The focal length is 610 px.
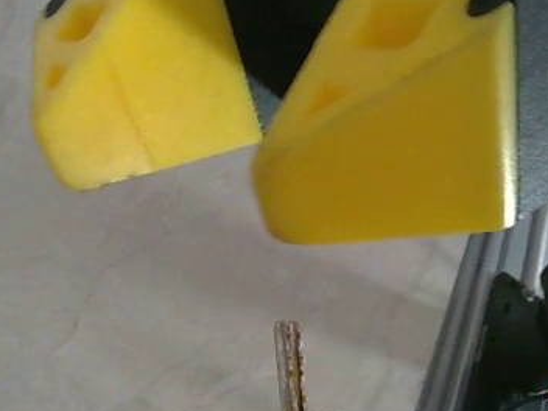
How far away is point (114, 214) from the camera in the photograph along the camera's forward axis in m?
0.441

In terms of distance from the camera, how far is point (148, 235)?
443 mm

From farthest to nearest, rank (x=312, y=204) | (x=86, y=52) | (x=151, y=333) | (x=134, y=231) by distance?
(x=134, y=231)
(x=151, y=333)
(x=86, y=52)
(x=312, y=204)

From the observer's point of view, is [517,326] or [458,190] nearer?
[458,190]

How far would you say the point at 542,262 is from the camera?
648mm

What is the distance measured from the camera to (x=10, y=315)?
1.202ft

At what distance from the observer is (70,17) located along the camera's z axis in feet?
0.407

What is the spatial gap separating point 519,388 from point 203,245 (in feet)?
0.931

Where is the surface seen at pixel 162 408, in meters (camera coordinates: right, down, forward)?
(-0.069, 0.126, 0.373)

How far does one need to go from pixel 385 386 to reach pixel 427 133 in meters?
0.412

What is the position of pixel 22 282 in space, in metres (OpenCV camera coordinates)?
(-0.156, 0.048, 0.382)

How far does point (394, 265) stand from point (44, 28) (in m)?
0.450

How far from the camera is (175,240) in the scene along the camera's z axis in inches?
17.80

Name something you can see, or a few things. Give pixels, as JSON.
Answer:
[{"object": "key", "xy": [290, 377]}]

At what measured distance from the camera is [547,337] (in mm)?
464

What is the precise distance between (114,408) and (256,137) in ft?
0.856

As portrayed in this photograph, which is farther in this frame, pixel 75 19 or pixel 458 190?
pixel 75 19

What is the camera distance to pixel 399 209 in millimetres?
83
